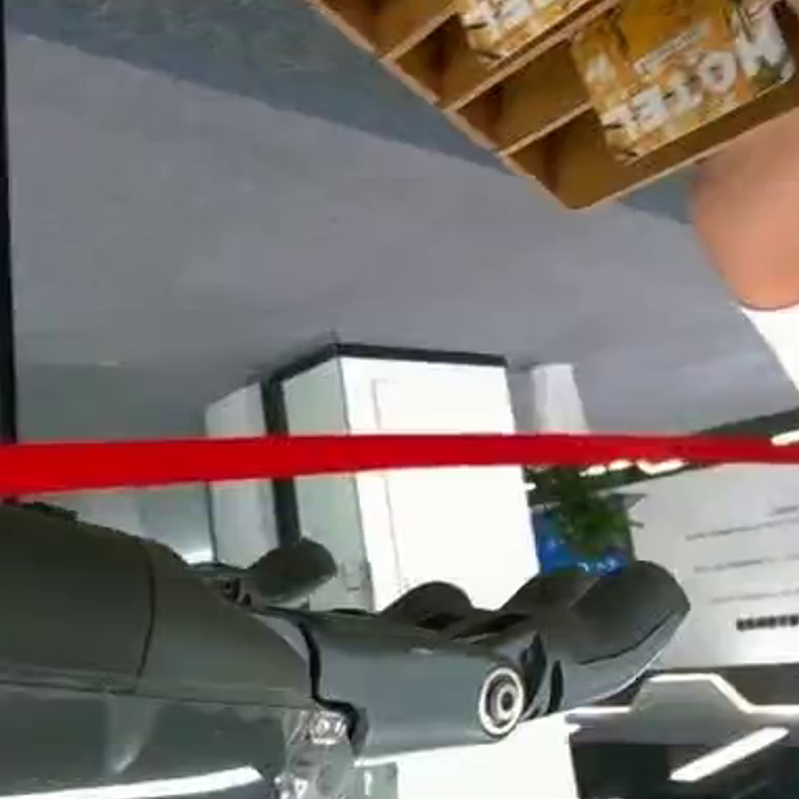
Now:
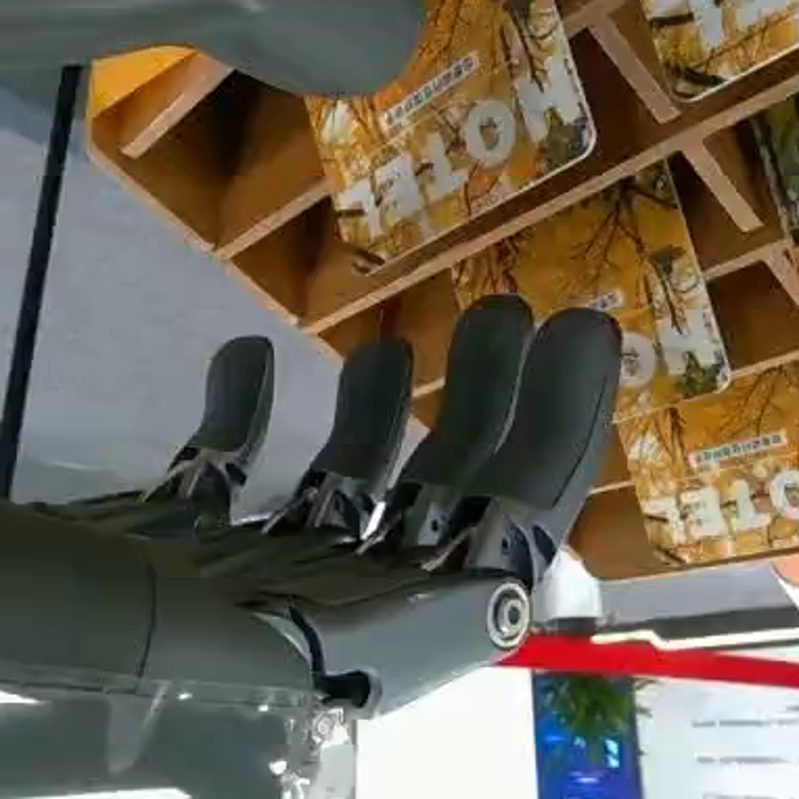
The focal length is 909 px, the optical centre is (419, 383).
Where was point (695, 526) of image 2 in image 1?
[645, 121]
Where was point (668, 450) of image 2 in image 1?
[617, 66]
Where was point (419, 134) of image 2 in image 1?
out of view
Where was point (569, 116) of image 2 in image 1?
out of view
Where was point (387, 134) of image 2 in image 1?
out of view
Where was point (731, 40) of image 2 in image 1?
out of view
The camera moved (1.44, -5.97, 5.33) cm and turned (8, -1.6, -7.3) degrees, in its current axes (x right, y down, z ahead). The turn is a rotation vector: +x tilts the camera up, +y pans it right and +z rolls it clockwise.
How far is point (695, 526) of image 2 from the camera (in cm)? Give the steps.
In image 1: (645, 121)
Lens distortion: small
Without the rotation = (645, 121) rotated by (-8, 1.6, 7.3) degrees = (688, 284)
Parallax in y = 284 - 526 = -242 px
Pixels from centre = 284 - 383 = -99 px
Depth = (focal length * move down - pixels from centre * move ahead) / parallax = (909 * (-5.97) - (-99) * 5.33) / (-242) = (-5426.73 - (-527.67)) / (-242) = -4899.06 / (-242) = 20.2 cm
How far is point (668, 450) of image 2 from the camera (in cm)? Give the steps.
In image 1: (617, 66)
Lens distortion: small
Without the rotation = (617, 66) rotated by (-8, 1.6, 7.3) degrees = (666, 229)
Parallax in y = 229 - 450 = -221 px
Pixels from centre = 229 - 383 = -154 px
Depth = (focal length * move down - pixels from centre * move ahead) / parallax = (909 * (-5.97) - (-154) * 5.33) / (-221) = (-5426.73 - (-820.82)) / (-221) = -4605.91 / (-221) = 20.8 cm
